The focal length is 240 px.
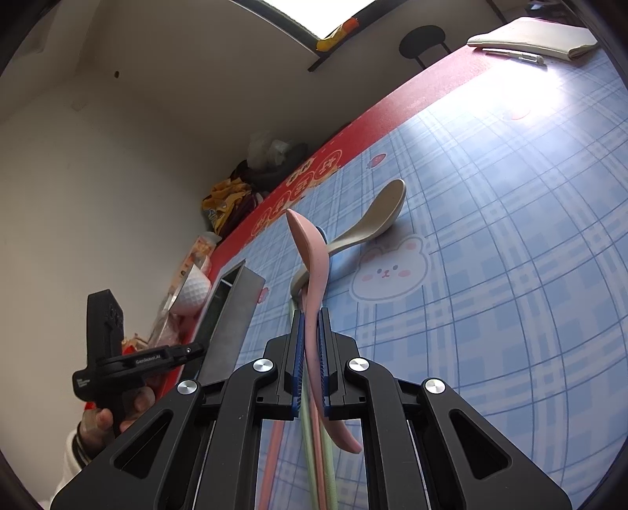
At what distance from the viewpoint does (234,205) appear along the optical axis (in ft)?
3.10

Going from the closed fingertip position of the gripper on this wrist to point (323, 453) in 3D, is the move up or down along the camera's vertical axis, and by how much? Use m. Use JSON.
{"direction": "down", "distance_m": 0.075}

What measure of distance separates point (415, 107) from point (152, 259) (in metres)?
1.03

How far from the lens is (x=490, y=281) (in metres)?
0.10

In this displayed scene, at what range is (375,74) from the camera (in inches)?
33.61

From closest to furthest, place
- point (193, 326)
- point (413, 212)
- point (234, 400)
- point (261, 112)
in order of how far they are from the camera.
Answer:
point (234, 400) < point (413, 212) < point (193, 326) < point (261, 112)

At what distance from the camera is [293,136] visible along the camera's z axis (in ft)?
3.88

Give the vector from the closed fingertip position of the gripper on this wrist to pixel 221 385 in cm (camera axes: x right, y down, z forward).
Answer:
(-3.2, 0.7, -5.6)

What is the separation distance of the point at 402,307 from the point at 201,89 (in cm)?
149.0

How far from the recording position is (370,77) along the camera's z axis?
2.856 ft

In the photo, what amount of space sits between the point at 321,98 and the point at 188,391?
1.26 metres

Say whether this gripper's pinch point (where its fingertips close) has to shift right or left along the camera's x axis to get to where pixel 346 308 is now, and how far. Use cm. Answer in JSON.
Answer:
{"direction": "right", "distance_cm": 2.6}

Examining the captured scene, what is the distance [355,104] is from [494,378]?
48.64 inches

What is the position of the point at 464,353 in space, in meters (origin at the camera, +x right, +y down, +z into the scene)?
(0.073, 0.043, 0.091)

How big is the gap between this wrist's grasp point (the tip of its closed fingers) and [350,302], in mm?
56

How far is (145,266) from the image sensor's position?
2.729 ft

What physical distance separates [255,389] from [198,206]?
4.037ft

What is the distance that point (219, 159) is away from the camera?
4.405 ft

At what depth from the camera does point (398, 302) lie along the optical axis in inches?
5.57

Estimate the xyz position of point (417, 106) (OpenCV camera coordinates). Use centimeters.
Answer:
(15.4, -22.0, 27.0)

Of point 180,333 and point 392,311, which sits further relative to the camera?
point 180,333

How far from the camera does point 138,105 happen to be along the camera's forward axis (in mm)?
1012

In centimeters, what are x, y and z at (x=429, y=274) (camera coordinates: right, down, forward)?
(7.2, 0.8, 13.4)

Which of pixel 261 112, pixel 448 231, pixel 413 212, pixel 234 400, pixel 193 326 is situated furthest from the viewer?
pixel 261 112

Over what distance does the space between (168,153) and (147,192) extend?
0.32 meters

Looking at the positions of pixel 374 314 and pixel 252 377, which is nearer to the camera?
pixel 252 377

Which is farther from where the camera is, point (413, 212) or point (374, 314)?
point (413, 212)
